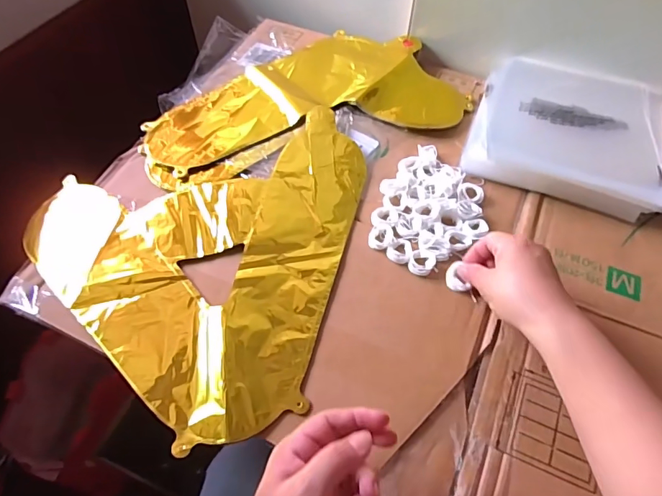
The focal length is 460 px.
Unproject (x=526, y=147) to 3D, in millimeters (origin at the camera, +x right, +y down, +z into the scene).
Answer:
(240, -124, 567)

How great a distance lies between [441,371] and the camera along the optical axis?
1.399ft

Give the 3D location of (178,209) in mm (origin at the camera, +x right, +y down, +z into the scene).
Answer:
(-175, -44, 520)

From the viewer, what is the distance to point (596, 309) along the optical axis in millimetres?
468

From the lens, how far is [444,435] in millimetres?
401

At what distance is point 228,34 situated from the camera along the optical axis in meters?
0.663

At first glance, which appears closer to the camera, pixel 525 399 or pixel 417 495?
pixel 417 495

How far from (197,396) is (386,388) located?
171mm

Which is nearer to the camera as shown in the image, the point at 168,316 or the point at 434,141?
the point at 168,316

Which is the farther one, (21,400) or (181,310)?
(21,400)

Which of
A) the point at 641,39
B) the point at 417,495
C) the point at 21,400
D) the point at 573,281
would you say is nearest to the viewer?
the point at 417,495

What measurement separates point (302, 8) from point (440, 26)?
256 millimetres

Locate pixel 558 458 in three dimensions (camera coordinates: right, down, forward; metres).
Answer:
(0.193, 0.180, 0.391)

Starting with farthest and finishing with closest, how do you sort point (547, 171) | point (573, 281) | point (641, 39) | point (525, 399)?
1. point (641, 39)
2. point (547, 171)
3. point (573, 281)
4. point (525, 399)

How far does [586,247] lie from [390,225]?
0.714 feet

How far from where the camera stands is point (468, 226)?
1.690ft

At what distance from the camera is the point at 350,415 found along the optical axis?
323 mm

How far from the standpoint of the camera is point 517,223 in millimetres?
530

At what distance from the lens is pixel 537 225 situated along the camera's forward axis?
0.529m

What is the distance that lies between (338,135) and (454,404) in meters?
0.344

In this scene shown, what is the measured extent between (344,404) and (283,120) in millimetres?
371

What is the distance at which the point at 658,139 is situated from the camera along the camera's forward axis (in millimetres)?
571

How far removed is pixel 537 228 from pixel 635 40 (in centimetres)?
31.3
